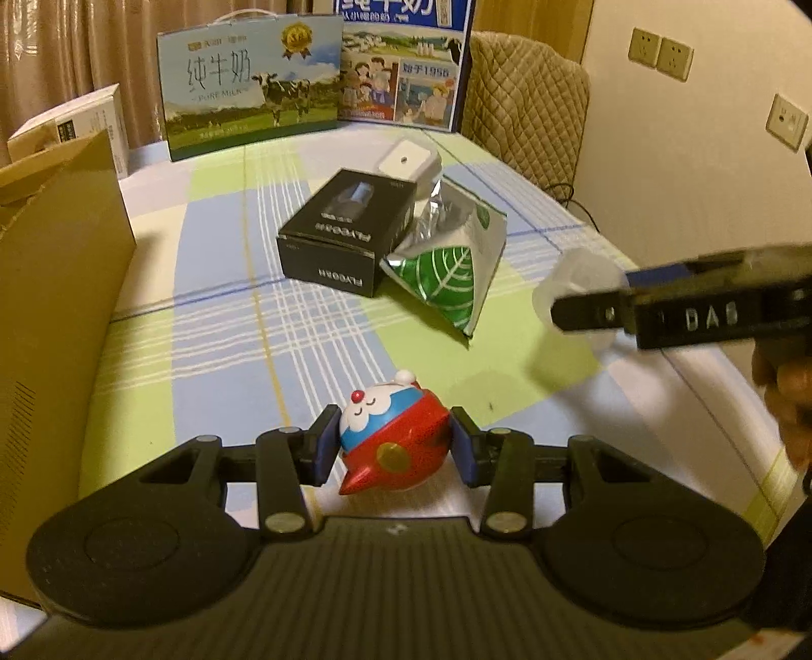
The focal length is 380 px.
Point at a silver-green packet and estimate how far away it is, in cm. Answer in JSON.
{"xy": [446, 260], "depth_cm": 27.3}
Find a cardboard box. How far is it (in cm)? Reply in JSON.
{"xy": [108, 118], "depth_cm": 34.6}
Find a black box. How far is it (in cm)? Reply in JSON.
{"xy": [334, 243], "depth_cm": 26.5}
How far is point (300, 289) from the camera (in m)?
0.291
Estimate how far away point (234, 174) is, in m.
0.430
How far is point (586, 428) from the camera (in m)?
0.221
